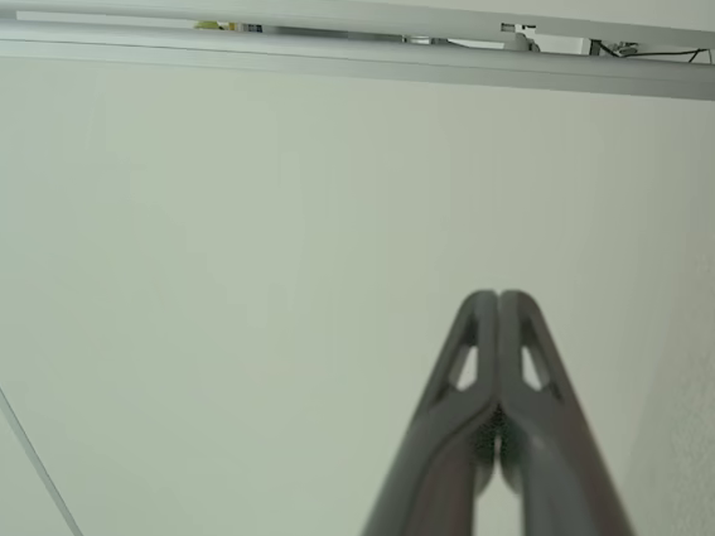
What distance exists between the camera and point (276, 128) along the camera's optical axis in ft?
2.441

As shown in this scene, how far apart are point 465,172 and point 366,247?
0.565 ft

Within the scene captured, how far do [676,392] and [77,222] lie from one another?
759mm

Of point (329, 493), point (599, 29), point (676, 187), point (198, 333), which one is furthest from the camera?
point (329, 493)

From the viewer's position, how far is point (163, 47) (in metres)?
0.717

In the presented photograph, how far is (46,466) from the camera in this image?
4.045ft

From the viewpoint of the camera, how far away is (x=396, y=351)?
35.92 inches

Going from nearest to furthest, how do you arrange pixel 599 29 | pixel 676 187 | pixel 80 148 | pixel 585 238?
pixel 599 29
pixel 676 187
pixel 585 238
pixel 80 148

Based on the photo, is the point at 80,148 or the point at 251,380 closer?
the point at 80,148

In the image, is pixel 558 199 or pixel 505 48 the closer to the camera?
pixel 505 48

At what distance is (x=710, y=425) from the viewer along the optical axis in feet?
1.034

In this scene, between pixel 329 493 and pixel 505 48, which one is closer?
pixel 505 48

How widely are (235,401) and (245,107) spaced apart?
49.3 cm

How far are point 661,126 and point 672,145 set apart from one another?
2.7cm

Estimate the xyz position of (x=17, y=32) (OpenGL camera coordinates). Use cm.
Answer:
(-35.1, 24.8, -73.8)

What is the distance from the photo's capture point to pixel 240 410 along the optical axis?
3.424 feet

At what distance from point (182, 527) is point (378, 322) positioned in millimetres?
696

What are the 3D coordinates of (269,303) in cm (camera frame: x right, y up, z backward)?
(-11.7, -4.8, -90.2)

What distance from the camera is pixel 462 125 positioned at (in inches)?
27.10

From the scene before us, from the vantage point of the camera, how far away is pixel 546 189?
709 millimetres

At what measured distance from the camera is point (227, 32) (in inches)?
27.42

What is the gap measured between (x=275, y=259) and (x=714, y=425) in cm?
63.0

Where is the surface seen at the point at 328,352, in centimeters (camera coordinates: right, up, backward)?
(-4.0, -12.2, -93.9)
